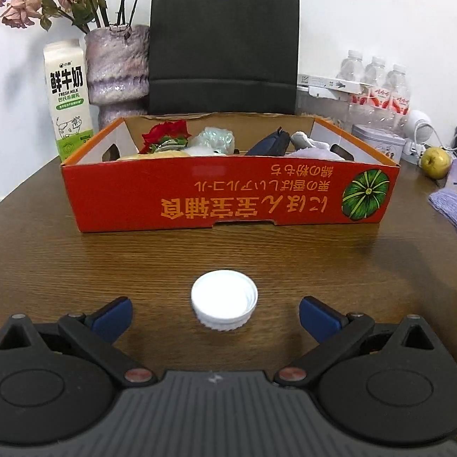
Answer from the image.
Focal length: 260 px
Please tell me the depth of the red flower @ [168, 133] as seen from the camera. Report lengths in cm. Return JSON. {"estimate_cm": 25.5}
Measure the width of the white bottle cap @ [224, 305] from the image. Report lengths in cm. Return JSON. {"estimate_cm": 4.0}
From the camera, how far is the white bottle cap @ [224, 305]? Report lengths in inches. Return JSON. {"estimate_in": 5.9}
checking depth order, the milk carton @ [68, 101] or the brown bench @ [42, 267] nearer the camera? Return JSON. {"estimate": "brown bench"}
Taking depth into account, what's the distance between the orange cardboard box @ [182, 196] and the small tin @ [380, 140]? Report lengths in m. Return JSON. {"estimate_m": 0.405}
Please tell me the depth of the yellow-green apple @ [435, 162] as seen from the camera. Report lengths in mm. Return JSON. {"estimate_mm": 371}
